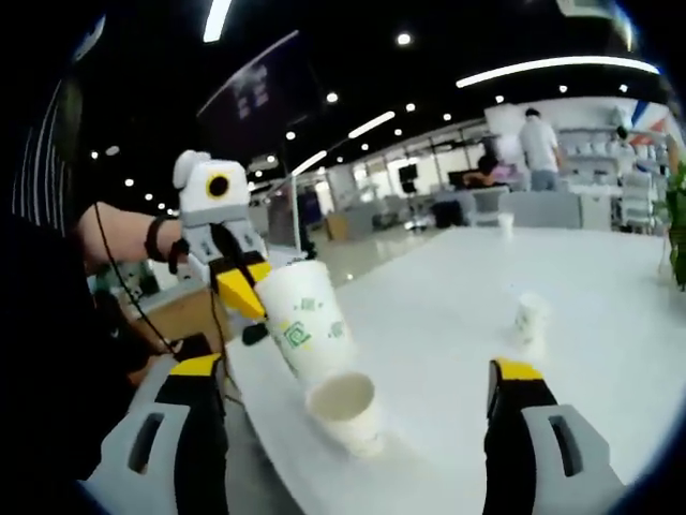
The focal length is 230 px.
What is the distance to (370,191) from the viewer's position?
5300 mm

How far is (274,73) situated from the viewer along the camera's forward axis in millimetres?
493

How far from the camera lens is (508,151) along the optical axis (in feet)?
7.514

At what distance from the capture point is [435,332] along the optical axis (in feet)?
1.335

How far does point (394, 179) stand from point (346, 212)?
1417mm

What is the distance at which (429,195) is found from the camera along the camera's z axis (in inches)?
191.87

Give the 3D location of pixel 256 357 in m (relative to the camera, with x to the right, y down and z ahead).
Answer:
(-0.229, 0.224, 0.463)

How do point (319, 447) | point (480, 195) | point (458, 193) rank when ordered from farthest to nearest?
point (458, 193)
point (480, 195)
point (319, 447)

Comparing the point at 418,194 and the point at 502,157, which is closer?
the point at 502,157

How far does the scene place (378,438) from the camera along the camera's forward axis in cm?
20.7

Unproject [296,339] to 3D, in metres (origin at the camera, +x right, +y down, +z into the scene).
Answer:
(-0.040, 0.054, 0.147)

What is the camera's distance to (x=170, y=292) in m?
1.707

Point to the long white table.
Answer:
(600, 311)

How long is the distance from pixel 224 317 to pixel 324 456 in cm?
190.8

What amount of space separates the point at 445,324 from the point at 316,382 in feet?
1.136

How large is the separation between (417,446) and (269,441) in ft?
0.671

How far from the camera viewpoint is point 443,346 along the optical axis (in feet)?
1.188

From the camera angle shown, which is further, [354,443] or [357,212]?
[357,212]

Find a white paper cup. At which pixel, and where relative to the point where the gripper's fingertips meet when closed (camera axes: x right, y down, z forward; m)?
(306, 327), offset (-0.045, -0.010, 0.021)
